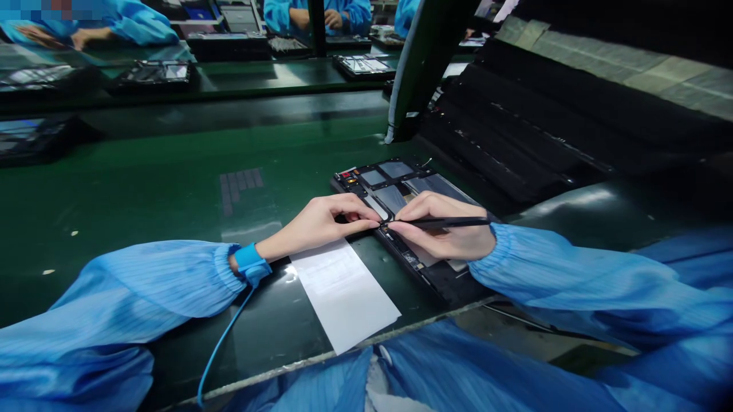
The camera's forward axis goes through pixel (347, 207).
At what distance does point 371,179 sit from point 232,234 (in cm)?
21.4

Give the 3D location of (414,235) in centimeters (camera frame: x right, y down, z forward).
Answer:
(6.1, 3.4, 16.2)

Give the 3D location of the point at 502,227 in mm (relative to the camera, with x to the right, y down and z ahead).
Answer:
(159, 29, 182)

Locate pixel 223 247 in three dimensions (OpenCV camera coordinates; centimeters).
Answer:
(-12.0, 5.2, 17.3)

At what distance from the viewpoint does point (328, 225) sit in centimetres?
18.2

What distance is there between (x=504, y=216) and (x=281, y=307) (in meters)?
0.34

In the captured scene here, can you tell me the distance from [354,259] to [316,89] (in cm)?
77.9

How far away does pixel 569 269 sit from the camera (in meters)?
0.15

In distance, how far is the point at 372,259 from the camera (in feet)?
0.72

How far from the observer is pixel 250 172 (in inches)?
11.76

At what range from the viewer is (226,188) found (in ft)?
0.91

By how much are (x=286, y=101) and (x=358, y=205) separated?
0.99 meters

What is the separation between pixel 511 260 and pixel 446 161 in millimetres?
231

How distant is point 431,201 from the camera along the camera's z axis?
146 millimetres

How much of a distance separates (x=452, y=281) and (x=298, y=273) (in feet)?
0.54

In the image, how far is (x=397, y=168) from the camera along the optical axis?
0.28m

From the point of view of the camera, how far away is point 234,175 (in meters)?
0.29

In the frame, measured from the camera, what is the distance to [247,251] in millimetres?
171
